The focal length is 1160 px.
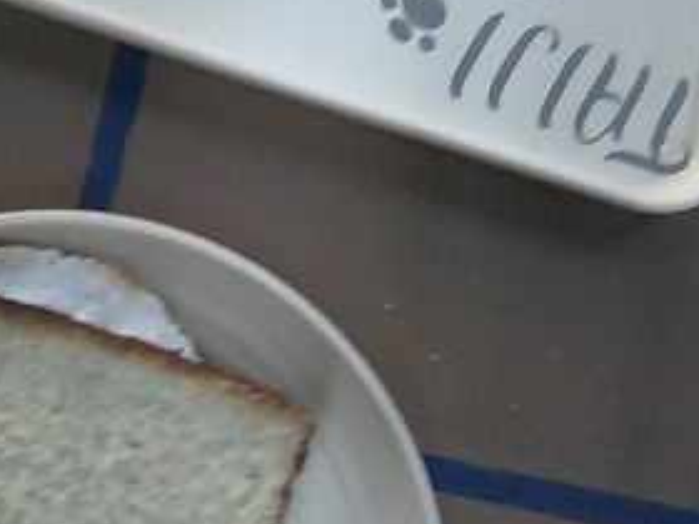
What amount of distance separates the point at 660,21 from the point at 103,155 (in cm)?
17.7

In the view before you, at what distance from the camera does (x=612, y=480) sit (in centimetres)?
34.9

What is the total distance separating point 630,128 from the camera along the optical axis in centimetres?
36.2

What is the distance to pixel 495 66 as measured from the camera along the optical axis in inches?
13.69

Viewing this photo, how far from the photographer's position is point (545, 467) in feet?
1.123

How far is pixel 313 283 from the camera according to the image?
1.060 feet

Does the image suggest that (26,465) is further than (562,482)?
No

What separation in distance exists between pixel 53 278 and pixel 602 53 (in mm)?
182

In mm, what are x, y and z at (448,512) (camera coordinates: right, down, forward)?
(27, 70, 330)

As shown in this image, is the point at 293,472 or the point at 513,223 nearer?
the point at 293,472

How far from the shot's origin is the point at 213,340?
0.977ft

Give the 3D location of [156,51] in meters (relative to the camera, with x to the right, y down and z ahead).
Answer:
(-0.051, -0.056, 0.306)

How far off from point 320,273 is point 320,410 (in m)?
0.041

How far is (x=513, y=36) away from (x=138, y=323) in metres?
0.145

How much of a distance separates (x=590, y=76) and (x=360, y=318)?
103 mm

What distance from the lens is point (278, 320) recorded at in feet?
0.966

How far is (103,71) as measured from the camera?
307 millimetres

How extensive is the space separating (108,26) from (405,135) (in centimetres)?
9.0

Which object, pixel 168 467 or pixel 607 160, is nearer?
pixel 168 467

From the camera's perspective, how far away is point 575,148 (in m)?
0.355

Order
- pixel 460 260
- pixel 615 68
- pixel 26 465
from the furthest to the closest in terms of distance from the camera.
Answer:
pixel 615 68
pixel 460 260
pixel 26 465

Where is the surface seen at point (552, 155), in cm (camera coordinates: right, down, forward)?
(5.9, -3.1, 35.1)

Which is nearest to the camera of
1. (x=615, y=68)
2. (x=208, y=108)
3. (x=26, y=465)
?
(x=26, y=465)
